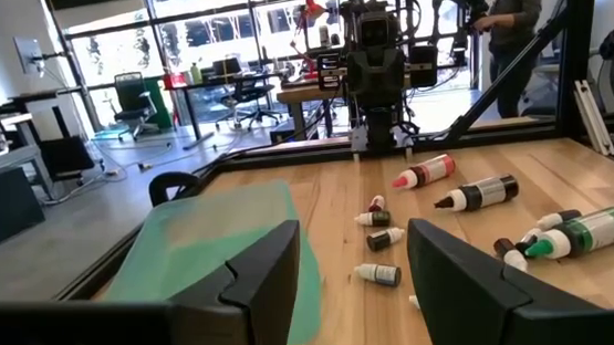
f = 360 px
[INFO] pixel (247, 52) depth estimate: 419.4 cm
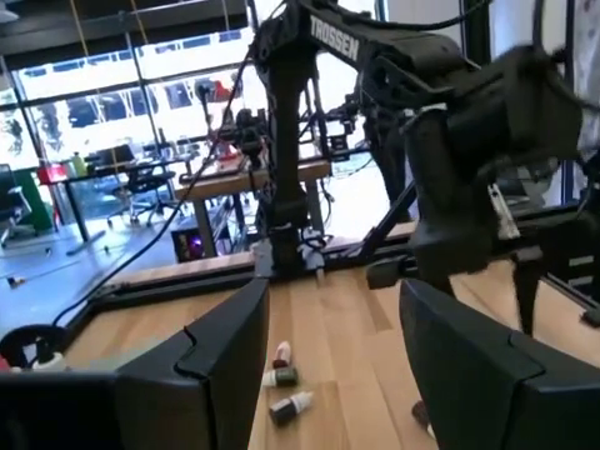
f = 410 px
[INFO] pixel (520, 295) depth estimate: 32.5 cm
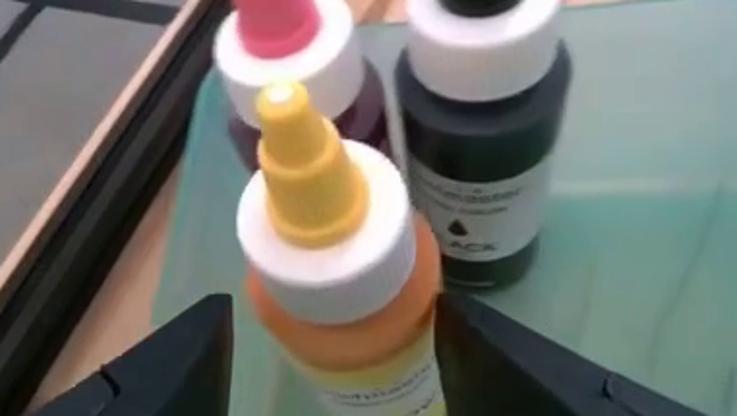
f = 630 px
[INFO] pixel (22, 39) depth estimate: 158.4 cm
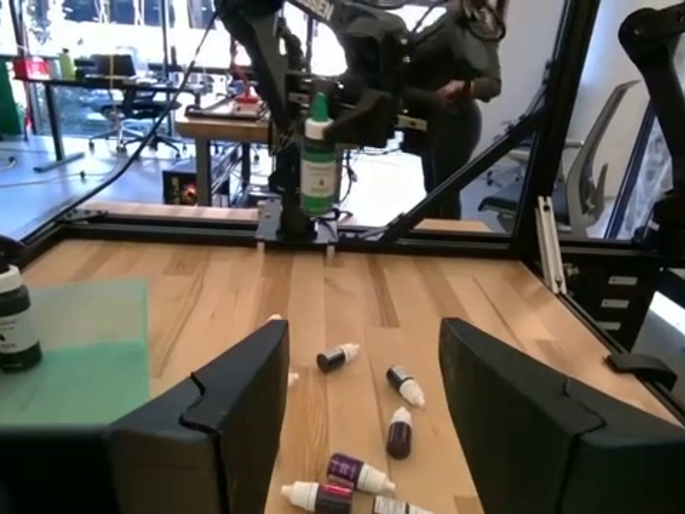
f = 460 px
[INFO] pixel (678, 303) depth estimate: 254.4 cm
